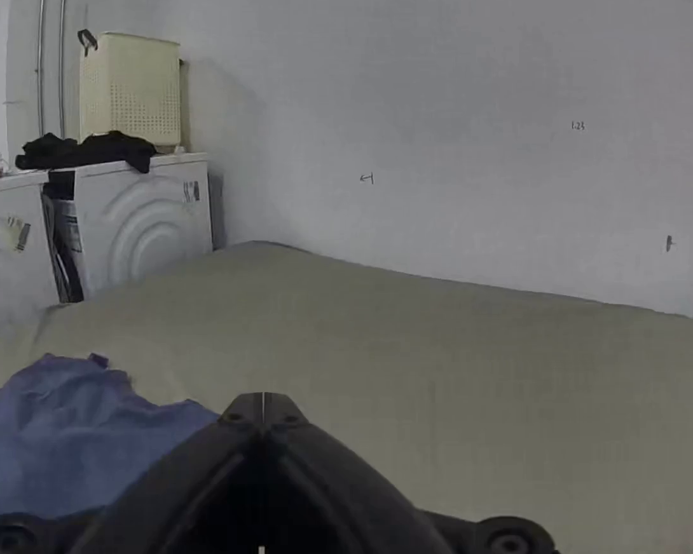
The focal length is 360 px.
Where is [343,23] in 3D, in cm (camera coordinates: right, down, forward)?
(2.7, -82.1, 99.6)

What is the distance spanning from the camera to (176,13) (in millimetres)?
1217

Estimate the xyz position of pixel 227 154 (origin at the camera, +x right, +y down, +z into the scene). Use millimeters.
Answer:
(-473, -499, 1346)

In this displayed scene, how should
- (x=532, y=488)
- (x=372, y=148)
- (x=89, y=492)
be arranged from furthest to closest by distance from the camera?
1. (x=372, y=148)
2. (x=532, y=488)
3. (x=89, y=492)

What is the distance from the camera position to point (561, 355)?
64.1 centimetres

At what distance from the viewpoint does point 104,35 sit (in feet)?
2.88

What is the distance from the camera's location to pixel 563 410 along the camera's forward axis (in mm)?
491

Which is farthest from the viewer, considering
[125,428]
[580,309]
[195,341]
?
[580,309]

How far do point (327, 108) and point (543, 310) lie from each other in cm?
89.6

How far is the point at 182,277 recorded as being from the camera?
36.97 inches

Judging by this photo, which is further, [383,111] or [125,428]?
[383,111]

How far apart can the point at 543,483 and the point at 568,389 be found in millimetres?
227

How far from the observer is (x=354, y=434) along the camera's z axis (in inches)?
17.84

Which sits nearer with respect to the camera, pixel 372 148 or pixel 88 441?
pixel 88 441

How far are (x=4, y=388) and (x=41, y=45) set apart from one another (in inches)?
67.54

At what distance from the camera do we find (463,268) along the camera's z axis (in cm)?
109.5

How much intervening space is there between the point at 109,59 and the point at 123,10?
2.907 feet

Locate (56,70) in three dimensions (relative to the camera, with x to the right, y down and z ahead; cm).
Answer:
(-137.5, -100.9, 115.3)

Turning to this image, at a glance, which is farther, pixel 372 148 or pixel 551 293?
pixel 372 148

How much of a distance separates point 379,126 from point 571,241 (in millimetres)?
674

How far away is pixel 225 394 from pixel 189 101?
1.35 m

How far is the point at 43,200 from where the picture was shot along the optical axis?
0.70 m

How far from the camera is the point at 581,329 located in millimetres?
741
